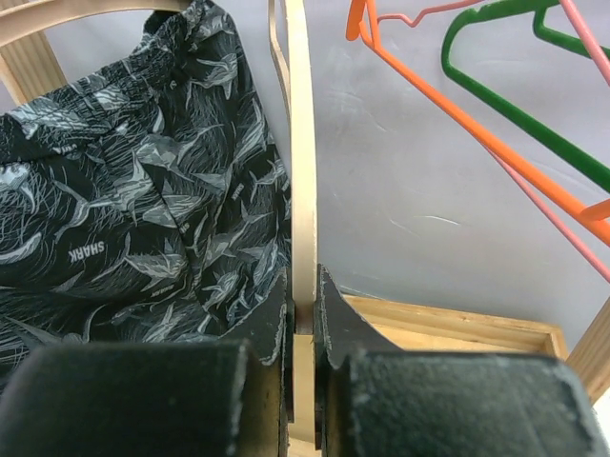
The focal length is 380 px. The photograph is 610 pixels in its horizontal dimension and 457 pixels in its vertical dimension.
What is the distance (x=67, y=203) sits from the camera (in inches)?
9.67

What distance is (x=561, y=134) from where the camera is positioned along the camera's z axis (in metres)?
0.39

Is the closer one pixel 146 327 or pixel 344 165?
pixel 146 327

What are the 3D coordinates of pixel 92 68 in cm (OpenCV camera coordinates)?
(-23.0, -17.1, 39.0)

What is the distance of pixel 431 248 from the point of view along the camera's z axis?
0.56m

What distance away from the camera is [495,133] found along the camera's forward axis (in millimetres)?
424

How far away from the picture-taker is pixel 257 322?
9.0 centimetres

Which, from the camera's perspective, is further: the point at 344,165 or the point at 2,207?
the point at 344,165

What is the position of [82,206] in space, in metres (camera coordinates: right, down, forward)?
(-0.157, -0.016, 0.255)

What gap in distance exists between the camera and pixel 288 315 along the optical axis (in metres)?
0.10

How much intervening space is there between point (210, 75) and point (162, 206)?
15.9 cm

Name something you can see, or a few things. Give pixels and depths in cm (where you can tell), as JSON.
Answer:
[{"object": "dark patterned shorts", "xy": [125, 190], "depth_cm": 29.9}, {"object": "pale hanger", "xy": [303, 143]}]

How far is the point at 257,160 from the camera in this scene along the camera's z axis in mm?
522

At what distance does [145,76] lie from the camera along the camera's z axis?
313 millimetres

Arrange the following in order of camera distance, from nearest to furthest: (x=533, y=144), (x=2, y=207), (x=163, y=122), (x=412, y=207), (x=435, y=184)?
(x=2, y=207) → (x=163, y=122) → (x=533, y=144) → (x=435, y=184) → (x=412, y=207)

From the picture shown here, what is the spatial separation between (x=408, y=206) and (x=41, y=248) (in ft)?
1.43

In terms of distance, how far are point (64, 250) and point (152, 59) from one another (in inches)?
6.97

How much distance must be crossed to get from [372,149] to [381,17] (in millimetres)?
169
